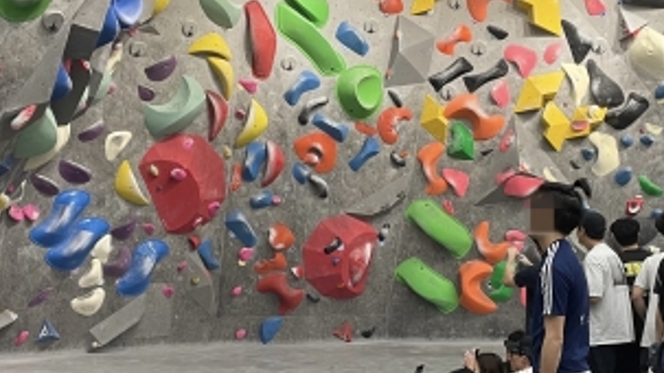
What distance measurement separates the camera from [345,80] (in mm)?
11497

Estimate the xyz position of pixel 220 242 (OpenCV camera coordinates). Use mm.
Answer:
(-788, 394, 11290)

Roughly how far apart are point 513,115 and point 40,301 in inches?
150

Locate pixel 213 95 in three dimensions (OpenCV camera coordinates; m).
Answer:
(-0.80, -0.61, 10.83)

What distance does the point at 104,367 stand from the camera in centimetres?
962

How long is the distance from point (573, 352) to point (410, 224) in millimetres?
6310

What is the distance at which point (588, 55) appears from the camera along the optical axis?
38.4ft

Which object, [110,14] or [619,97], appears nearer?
[110,14]

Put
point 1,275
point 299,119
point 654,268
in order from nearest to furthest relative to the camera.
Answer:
point 654,268 → point 1,275 → point 299,119

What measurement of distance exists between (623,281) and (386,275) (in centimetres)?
437

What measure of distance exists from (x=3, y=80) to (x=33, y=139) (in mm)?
825

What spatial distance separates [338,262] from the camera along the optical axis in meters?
11.6

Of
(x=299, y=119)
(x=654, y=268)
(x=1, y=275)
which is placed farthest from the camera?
(x=299, y=119)

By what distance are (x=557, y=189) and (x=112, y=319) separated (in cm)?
547

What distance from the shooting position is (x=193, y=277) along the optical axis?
11039 mm

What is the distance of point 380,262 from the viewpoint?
11.9m

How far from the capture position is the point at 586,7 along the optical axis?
38.7ft

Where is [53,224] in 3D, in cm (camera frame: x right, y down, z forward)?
(-172, 24, 990)

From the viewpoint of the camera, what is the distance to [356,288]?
1170 centimetres

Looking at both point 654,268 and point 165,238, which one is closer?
point 654,268

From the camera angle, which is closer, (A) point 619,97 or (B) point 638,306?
(B) point 638,306

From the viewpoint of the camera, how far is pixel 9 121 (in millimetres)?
8374

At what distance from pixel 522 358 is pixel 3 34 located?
3.11 meters
